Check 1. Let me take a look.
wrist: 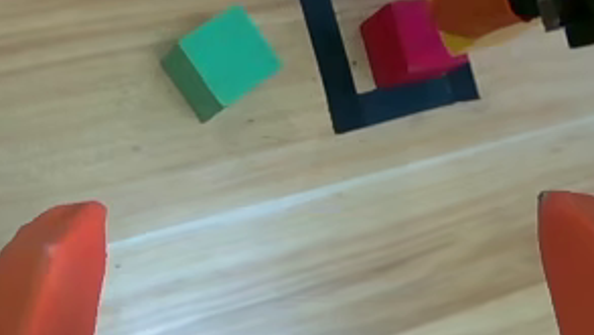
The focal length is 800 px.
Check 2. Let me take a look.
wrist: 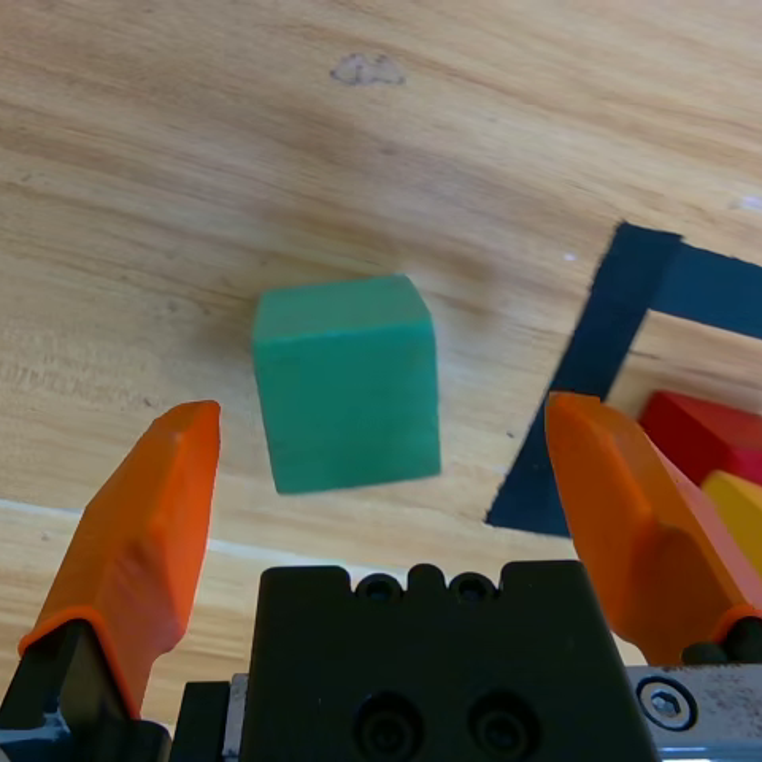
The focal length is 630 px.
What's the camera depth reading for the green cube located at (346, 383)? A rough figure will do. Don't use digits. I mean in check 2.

fourteen centimetres

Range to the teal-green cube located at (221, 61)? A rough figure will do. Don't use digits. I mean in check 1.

forty centimetres

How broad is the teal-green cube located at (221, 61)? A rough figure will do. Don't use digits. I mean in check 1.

five centimetres

